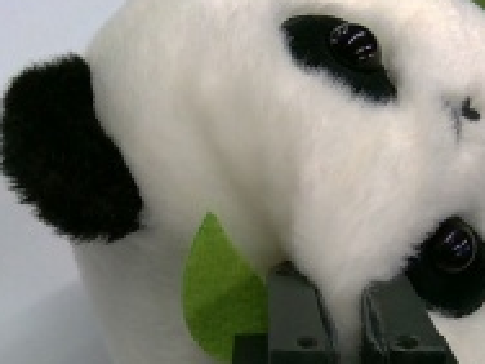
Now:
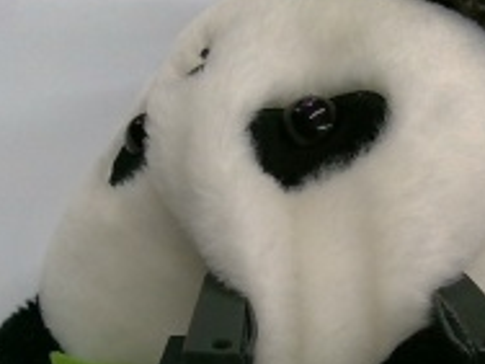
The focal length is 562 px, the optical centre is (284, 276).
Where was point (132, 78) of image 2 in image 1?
hidden
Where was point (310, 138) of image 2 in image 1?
moved
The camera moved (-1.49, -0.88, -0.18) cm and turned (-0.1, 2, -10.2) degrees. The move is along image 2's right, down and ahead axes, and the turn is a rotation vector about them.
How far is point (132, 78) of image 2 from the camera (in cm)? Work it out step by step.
Same point in image 1: hidden, so can't triangulate
Estimated depth ≈ 23.8 cm
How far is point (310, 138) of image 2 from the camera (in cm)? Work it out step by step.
Same point in image 1: it moved, so can't triangulate
Estimated depth ≈ 9.4 cm
